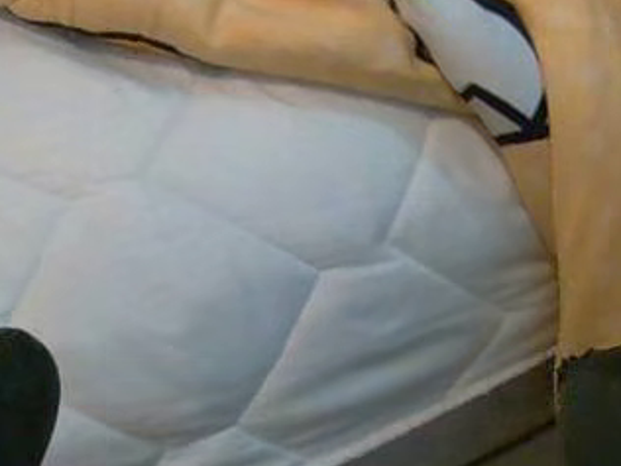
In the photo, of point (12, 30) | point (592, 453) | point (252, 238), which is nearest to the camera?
point (592, 453)

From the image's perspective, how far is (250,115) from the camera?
0.373m

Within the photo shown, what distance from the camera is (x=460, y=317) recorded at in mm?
389

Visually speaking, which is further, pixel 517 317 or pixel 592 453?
pixel 517 317

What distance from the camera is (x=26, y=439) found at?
87 mm

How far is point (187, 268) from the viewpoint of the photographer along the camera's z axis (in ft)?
1.129

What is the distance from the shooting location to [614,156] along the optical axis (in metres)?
0.359

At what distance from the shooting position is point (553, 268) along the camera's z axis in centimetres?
40.5

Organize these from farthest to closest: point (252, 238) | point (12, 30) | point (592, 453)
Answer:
1. point (12, 30)
2. point (252, 238)
3. point (592, 453)

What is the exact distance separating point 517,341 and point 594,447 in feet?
1.085

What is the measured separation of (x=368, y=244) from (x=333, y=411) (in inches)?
3.10

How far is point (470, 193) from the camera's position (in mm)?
379

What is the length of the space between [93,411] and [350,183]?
151mm

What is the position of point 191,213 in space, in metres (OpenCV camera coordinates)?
(-0.052, -0.008, 0.352)

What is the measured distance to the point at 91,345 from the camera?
0.328 meters

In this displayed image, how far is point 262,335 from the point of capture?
0.350 meters

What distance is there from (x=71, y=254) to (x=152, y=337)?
0.164 ft

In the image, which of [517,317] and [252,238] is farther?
[517,317]

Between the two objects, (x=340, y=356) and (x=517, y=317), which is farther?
(x=517, y=317)

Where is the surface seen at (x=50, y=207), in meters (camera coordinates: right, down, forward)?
(-0.114, -0.011, 0.348)

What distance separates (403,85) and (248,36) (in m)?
0.073

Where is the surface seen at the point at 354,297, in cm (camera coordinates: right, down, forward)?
(1.9, 3.0, 36.3)

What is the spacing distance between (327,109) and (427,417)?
16.4 cm
